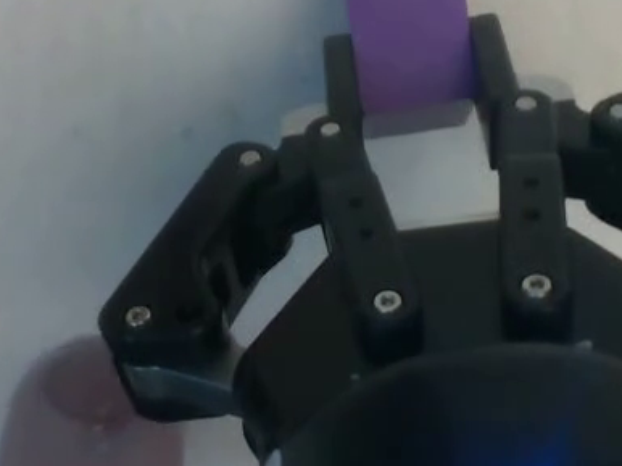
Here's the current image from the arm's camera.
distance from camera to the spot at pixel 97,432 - 34 centimetres.
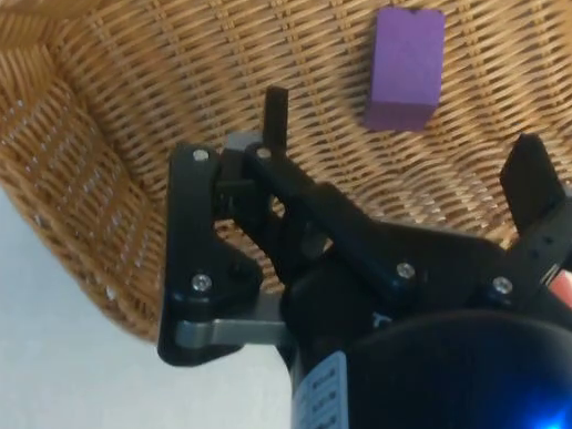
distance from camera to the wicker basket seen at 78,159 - 32 centimetres.
